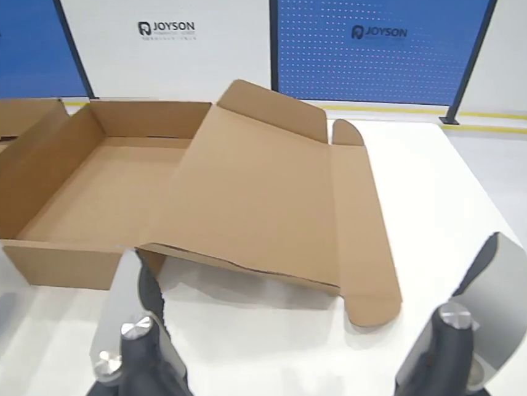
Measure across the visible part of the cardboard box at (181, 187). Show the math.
Physical size: about 48.2 cm
Edge pixels: (15, 166), (380, 213)
Apparent size = sqrt((380 - 15)^2 + (213 - 166)^2) = 368 px
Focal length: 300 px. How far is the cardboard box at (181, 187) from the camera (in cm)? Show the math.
Depth = focal length * physical size / apparent size = 300 * 48.2 / 368 = 39.3 cm
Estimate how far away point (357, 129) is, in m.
0.515
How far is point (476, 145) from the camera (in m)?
2.173
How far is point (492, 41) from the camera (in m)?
2.050
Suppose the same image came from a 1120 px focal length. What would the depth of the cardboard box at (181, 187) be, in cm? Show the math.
Depth = focal length * physical size / apparent size = 1120 * 48.2 / 368 = 146.7 cm
